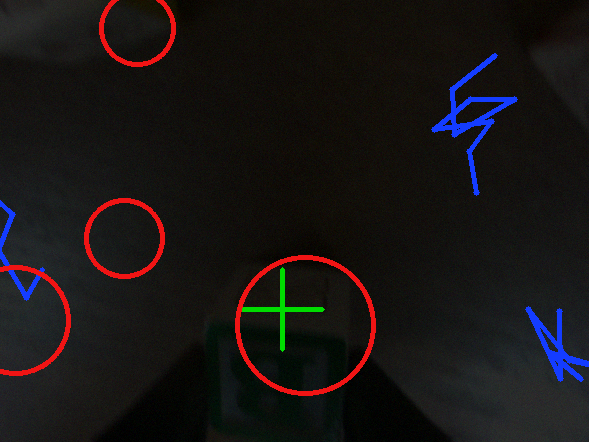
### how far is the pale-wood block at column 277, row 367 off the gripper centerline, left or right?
The horizontal offset in the image from the tool tip to the pale-wood block at column 277, row 367 is 0.1 centimeters to the right.

